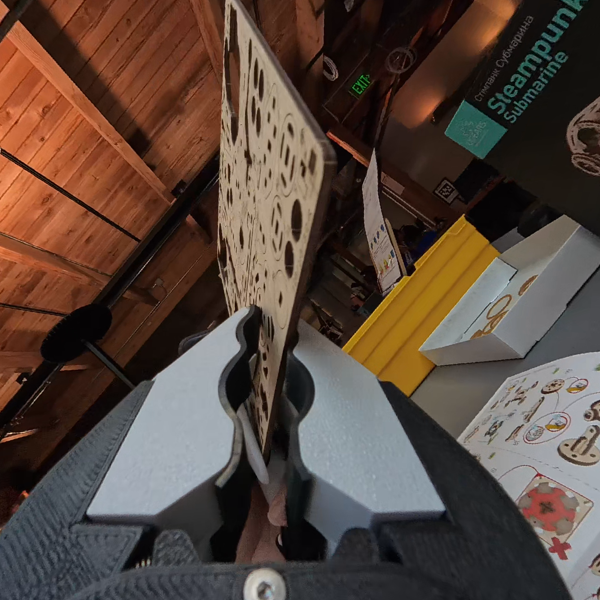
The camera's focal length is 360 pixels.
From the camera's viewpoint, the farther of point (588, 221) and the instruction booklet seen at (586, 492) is point (588, 221).
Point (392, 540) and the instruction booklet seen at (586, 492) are 0.15 m apart.
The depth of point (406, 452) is 0.07 m.
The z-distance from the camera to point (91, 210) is 3.40 m.
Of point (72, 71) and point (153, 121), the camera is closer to point (72, 71).
